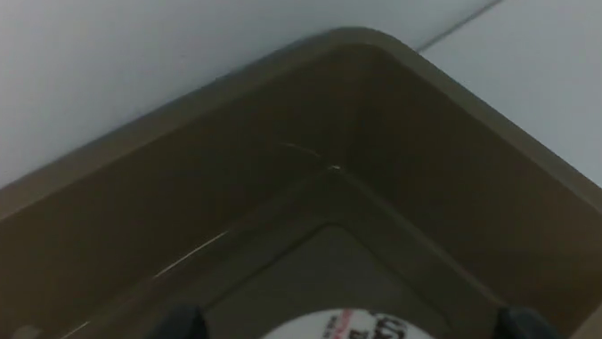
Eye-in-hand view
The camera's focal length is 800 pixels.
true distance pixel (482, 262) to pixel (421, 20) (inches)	8
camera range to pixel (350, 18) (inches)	20
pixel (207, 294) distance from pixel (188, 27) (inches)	6
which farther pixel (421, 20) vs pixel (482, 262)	pixel (421, 20)
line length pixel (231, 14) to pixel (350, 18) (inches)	5
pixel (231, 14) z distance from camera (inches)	16
